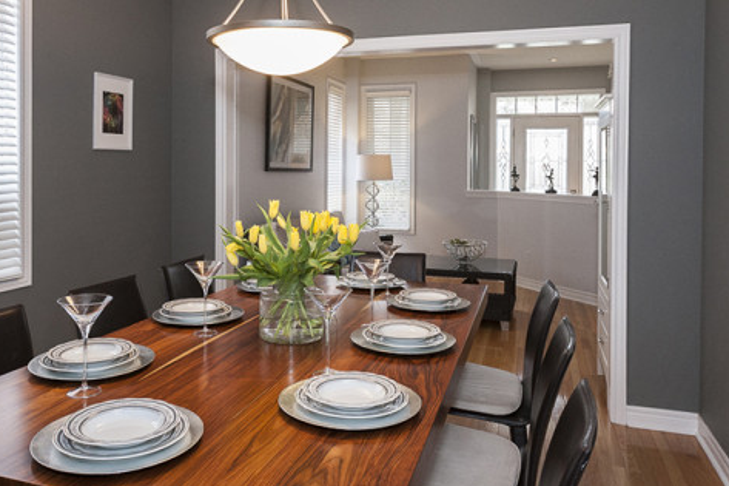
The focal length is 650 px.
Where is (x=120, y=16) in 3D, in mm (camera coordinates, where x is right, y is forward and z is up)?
(-1392, 3484, 1292)

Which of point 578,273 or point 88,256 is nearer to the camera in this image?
point 88,256

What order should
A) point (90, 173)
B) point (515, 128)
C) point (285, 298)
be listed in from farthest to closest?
point (515, 128) > point (90, 173) > point (285, 298)

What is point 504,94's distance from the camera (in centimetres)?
845

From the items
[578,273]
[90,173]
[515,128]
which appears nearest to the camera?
[90,173]

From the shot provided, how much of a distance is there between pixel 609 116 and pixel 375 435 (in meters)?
2.97

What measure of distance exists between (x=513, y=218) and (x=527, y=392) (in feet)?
16.7

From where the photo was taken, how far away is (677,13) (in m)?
3.28

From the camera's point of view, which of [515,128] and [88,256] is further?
[515,128]

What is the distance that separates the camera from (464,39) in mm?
3557

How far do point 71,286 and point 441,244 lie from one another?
4.66 metres

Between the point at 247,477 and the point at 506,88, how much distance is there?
7.91 m

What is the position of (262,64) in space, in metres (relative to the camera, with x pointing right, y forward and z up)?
(-0.36, 2.22, 0.64)

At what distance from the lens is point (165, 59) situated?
13.0ft

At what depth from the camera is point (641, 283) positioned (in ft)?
11.5

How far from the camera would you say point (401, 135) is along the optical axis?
7279 mm

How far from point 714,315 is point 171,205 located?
305 centimetres

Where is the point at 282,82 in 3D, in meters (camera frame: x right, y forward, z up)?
(-0.66, 5.04, 1.29)

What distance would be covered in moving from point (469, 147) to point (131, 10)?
175 inches

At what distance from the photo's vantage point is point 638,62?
3.35 meters

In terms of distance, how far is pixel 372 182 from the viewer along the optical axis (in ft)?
24.2

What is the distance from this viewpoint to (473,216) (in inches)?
285

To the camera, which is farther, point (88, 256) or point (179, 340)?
point (88, 256)
